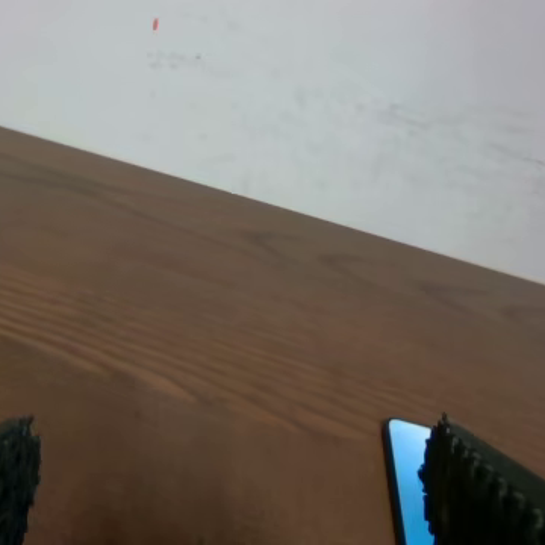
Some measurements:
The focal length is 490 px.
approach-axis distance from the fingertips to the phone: 0.179 meters
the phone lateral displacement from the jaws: Right by 0.115 meters
